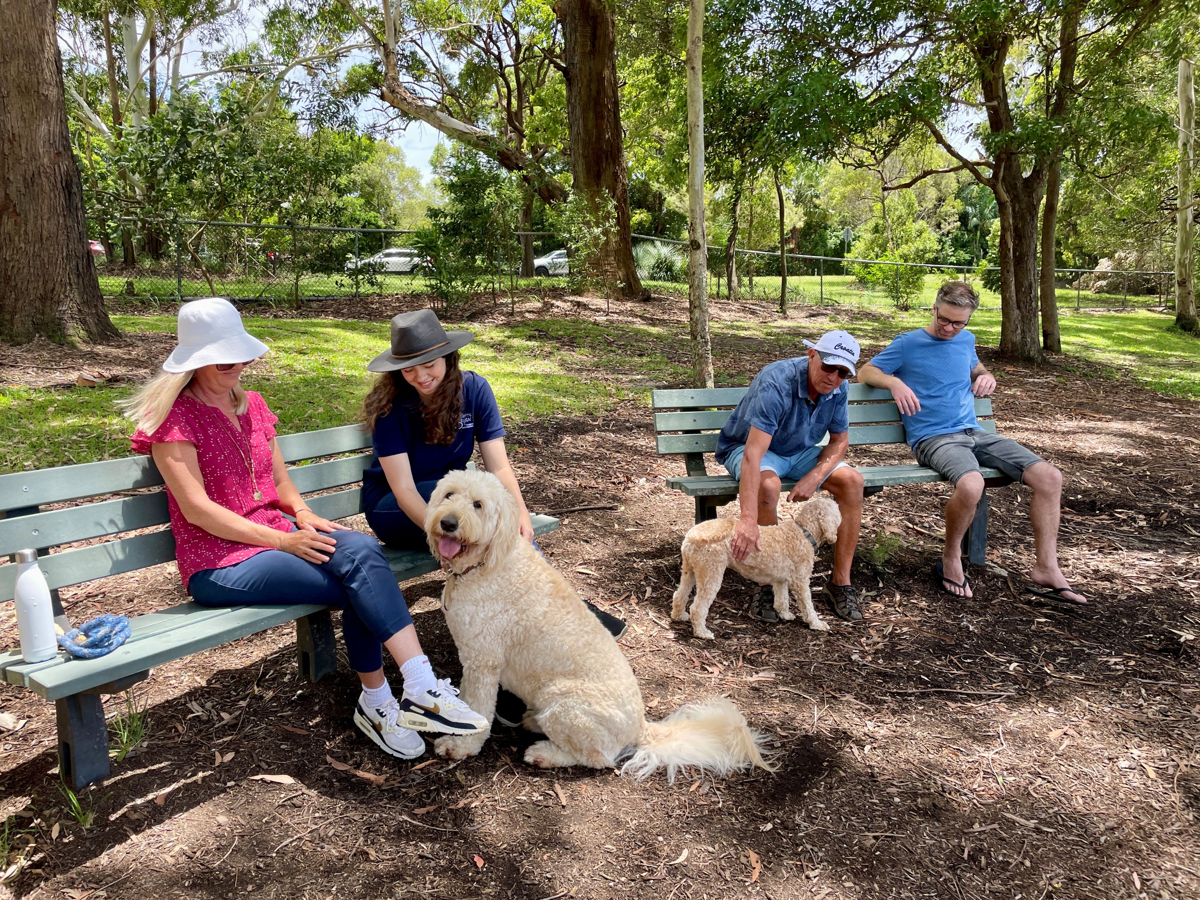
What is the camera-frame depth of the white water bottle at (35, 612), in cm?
247.3
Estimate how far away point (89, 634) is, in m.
2.545
